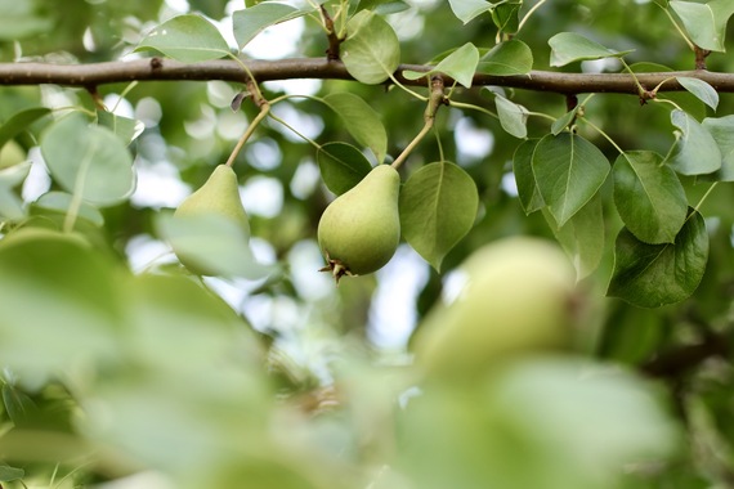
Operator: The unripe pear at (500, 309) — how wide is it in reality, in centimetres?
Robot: Around 4.0 cm.
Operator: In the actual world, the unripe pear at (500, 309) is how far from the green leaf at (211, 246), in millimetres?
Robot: Around 112 mm.
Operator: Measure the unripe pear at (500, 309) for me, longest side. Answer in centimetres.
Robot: Around 6.6 cm.
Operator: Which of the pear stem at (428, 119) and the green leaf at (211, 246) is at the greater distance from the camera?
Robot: The pear stem.
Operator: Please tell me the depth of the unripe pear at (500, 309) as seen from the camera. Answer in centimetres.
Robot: Around 50.8 cm.
